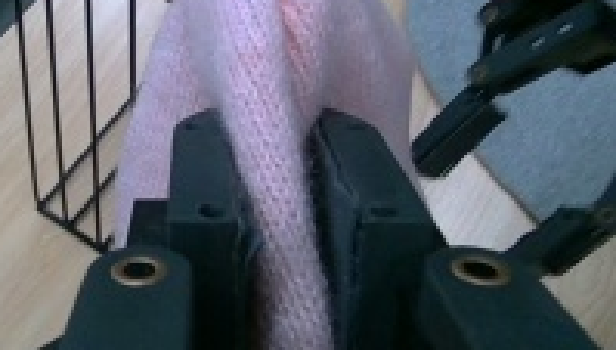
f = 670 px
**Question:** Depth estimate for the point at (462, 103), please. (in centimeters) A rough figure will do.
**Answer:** It's 27 cm away.

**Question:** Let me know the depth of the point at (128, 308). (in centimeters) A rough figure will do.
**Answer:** Maybe 6 cm.

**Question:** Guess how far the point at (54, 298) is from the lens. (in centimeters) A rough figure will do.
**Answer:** Maybe 41 cm.

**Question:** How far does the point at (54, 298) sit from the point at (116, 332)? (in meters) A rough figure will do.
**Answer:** Approximately 0.38 m.

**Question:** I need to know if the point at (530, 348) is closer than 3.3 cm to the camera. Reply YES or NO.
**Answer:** NO

